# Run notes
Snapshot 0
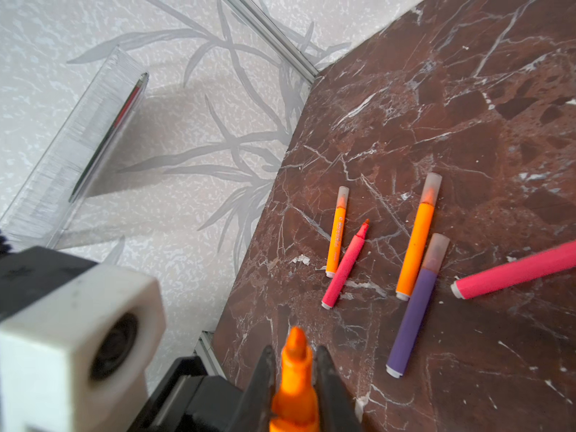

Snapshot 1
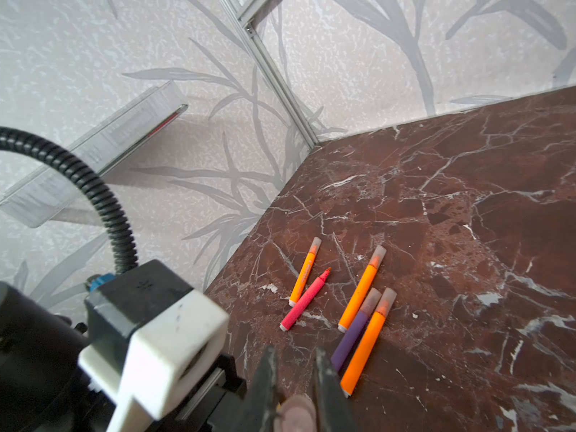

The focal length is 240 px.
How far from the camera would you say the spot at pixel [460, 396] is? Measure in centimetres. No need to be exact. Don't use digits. Twenty-two centimetres
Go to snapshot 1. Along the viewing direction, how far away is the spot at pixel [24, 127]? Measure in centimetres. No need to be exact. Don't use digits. Forty-seven centimetres
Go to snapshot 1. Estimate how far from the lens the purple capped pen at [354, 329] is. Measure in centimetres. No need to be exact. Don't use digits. Thirty-two centimetres
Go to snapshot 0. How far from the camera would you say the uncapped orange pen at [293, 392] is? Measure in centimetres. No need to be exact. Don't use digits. Seven centimetres
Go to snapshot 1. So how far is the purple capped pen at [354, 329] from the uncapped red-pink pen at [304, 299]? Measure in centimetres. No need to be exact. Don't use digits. Ten centimetres
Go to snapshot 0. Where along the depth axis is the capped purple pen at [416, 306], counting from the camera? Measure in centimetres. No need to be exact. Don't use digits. Twenty-three centimetres
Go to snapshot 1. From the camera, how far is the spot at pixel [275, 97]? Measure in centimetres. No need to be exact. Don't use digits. Seventy-eight centimetres
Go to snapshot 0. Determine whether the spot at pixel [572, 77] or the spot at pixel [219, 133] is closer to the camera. The spot at pixel [572, 77]
